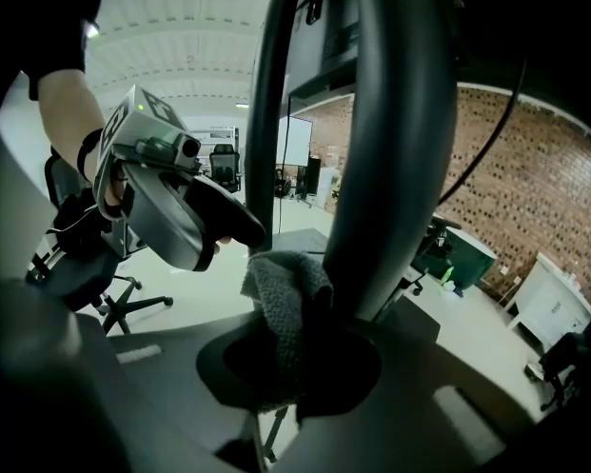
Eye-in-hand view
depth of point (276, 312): 0.08 m
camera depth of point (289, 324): 0.08 m
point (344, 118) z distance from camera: 2.47 m
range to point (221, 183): 2.29 m
